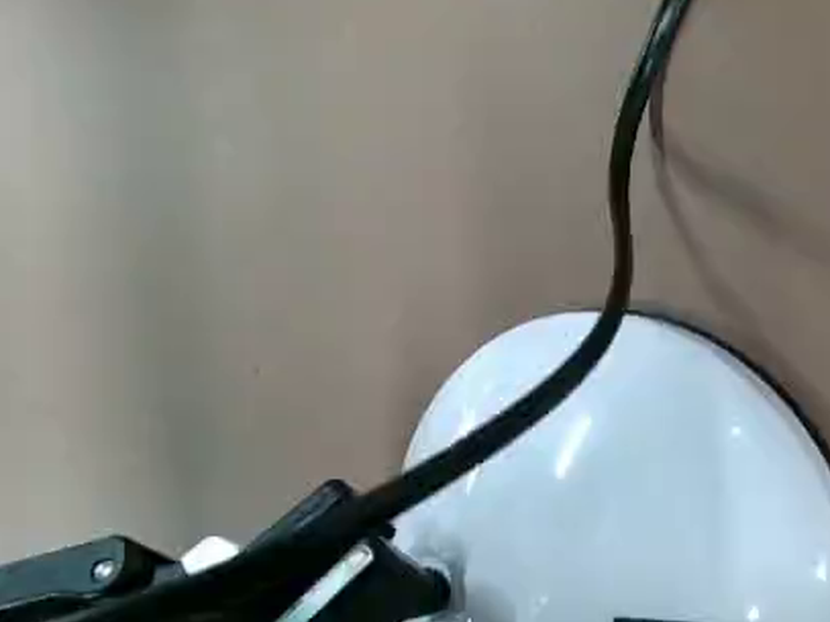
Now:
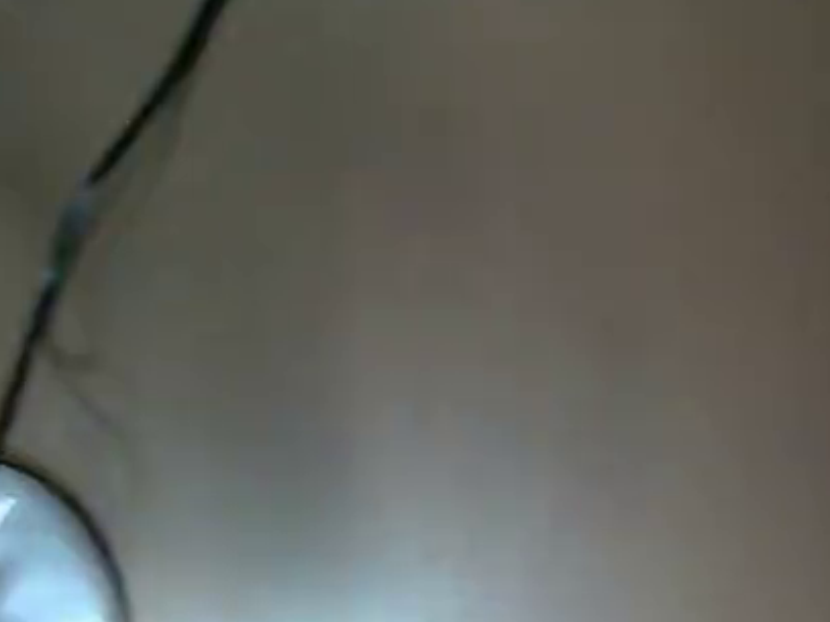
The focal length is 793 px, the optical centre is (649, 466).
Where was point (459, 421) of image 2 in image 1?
out of view
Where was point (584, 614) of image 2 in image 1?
out of view
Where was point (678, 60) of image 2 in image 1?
out of view
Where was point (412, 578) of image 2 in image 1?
out of view
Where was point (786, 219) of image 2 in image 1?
out of view
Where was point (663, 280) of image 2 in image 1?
out of view
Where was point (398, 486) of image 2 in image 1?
out of view
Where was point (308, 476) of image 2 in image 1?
out of view
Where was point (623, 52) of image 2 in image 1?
out of view
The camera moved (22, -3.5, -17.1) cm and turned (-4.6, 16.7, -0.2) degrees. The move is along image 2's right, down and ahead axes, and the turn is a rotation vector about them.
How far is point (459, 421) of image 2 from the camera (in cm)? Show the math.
Same point in image 1: out of view, so can't triangulate
Depth: about 28.8 cm
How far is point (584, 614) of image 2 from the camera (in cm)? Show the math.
Same point in image 1: out of view, so can't triangulate
Depth: about 28.6 cm
